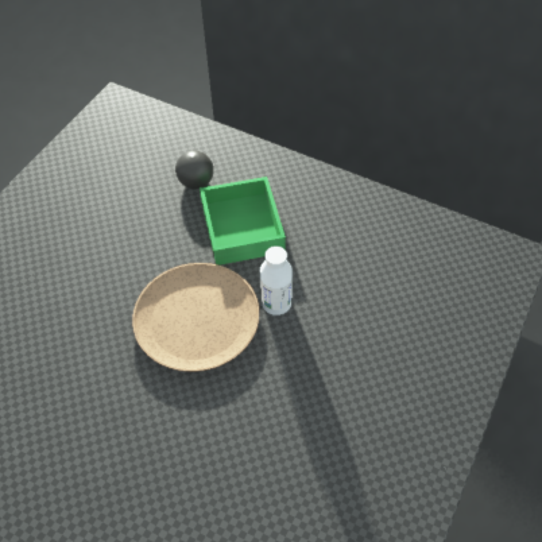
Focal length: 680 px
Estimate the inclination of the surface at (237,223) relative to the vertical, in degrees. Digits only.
90
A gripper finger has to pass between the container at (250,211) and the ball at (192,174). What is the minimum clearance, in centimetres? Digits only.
1.8
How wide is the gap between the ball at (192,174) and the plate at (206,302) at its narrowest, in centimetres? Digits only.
15.7
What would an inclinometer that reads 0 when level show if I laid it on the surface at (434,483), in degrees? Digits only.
0
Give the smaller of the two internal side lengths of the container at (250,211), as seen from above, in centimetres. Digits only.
10.5
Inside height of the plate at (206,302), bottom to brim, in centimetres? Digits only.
1.5
